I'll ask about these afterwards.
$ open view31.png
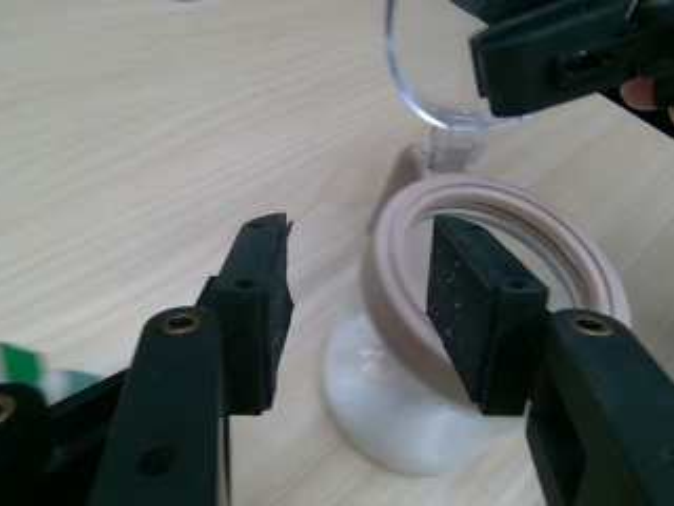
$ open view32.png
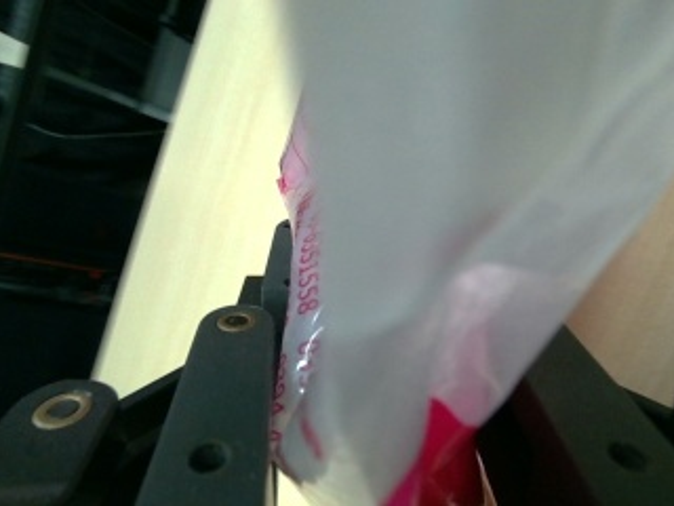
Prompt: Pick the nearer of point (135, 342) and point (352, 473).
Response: Point (352, 473) is closest.

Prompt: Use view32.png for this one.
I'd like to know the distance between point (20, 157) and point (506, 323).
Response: It comes to 1267 mm.

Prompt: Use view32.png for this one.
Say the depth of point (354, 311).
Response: 77 mm from the camera.

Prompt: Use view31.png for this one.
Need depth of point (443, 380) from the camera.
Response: It's about 120 mm away.

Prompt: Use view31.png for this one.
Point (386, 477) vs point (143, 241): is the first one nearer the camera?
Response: yes

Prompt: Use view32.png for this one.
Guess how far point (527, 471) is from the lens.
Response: I'd say 61 mm.

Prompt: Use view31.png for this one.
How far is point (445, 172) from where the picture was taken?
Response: Roughly 163 mm.

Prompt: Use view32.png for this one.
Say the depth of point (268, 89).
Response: 307 mm.

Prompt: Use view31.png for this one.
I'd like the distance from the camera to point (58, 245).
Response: Point (58, 245) sits about 216 mm away.

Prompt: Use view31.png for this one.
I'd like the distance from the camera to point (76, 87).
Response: Around 287 mm.

